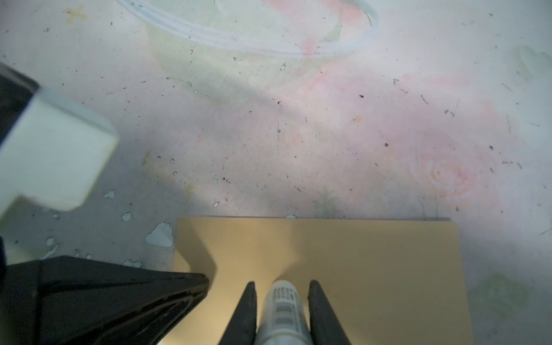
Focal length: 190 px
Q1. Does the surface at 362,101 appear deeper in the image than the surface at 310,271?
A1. yes

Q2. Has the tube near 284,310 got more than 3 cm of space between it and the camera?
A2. yes

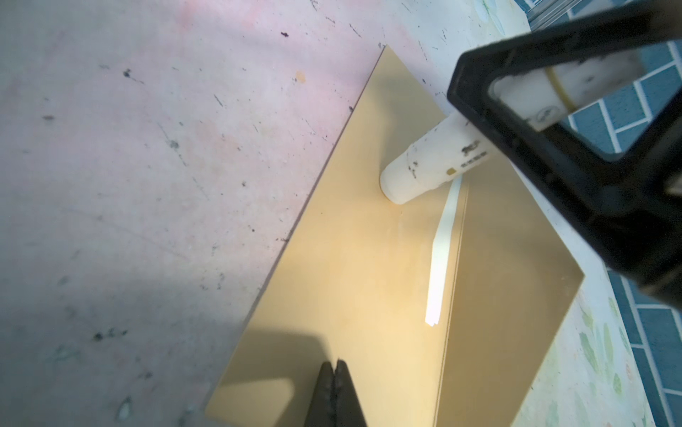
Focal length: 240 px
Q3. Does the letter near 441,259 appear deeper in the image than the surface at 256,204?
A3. yes

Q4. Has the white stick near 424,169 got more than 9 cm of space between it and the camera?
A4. yes

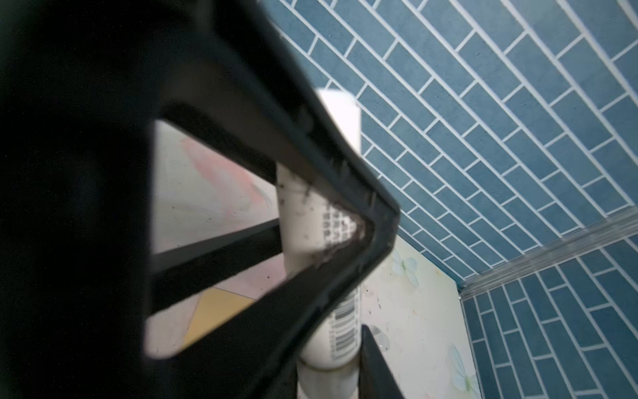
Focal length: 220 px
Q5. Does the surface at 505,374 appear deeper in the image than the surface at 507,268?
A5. no

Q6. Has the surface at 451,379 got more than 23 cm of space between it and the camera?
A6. yes

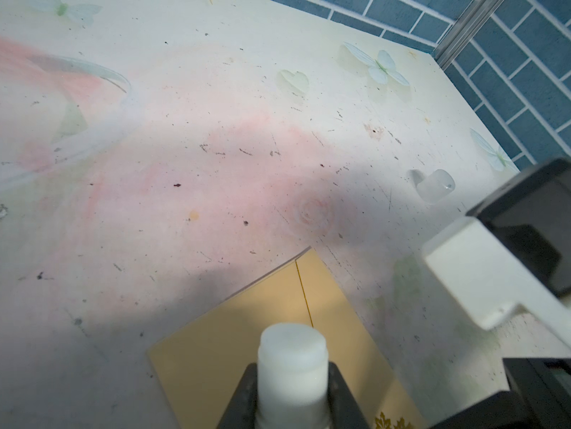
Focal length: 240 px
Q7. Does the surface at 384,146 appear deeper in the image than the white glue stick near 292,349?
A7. yes

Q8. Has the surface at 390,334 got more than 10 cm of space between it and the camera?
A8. yes

